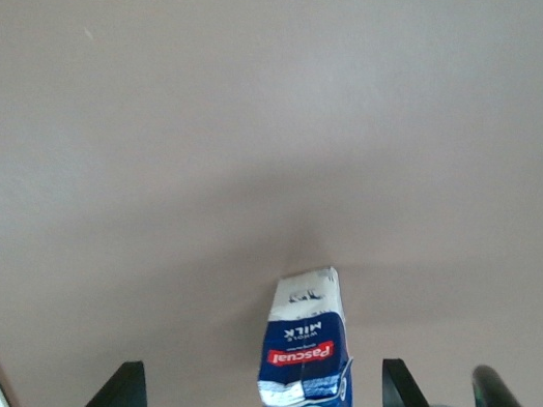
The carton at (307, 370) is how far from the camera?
Roughly 10.6 in

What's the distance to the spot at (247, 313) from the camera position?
Roughly 20.3 in

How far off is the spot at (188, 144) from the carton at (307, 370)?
Roughly 12.0 in

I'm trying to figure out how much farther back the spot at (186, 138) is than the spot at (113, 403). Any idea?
Roughly 14.1 in

